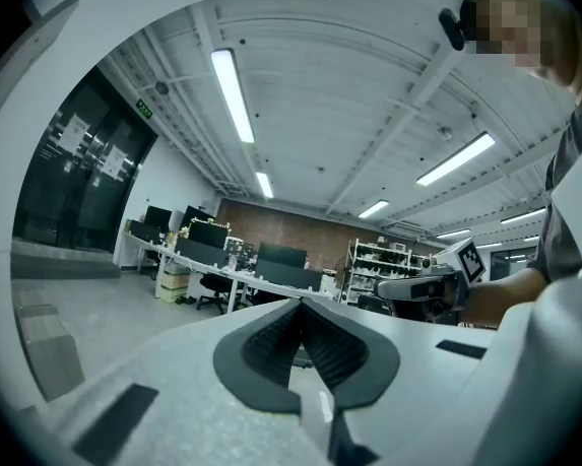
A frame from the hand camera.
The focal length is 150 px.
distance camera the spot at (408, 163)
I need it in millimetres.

Close to 2000 millimetres.

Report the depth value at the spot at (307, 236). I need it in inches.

About 181.7 inches from the camera.

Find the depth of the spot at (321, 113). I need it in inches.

That's 62.8 inches.

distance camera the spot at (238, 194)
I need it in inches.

It's 186.5 inches away.

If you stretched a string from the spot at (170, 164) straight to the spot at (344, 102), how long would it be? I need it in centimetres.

Roughly 365.0 centimetres.

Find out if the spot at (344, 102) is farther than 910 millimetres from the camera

yes

